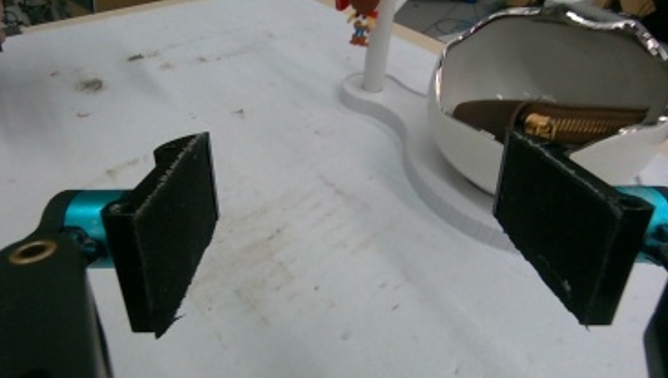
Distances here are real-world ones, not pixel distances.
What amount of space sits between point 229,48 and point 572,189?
0.435 metres

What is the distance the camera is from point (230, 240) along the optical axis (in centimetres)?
24.4

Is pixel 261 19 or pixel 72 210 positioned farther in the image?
pixel 261 19

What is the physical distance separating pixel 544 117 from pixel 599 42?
0.098 m

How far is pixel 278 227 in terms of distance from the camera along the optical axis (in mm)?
253

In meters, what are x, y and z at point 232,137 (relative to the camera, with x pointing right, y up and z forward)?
(-0.083, 0.042, 0.323)

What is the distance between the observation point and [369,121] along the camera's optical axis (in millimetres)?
346

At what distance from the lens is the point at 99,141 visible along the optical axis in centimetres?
31.2

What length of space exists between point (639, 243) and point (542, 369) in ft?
0.512

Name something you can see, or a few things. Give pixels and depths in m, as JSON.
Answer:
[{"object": "bowl", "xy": [566, 88], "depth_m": 0.285}, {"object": "brown zipped pouch", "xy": [542, 119], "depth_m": 0.202}]

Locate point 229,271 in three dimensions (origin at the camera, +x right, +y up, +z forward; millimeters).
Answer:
(-60, -47, 227)

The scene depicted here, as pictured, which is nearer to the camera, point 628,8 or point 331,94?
point 331,94

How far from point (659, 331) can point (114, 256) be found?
0.321 feet

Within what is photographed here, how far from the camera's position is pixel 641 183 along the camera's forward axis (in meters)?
0.301

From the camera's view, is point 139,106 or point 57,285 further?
point 139,106

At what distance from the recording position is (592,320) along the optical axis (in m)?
0.080

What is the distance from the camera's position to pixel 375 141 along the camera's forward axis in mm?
325

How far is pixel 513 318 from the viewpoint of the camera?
0.710 ft
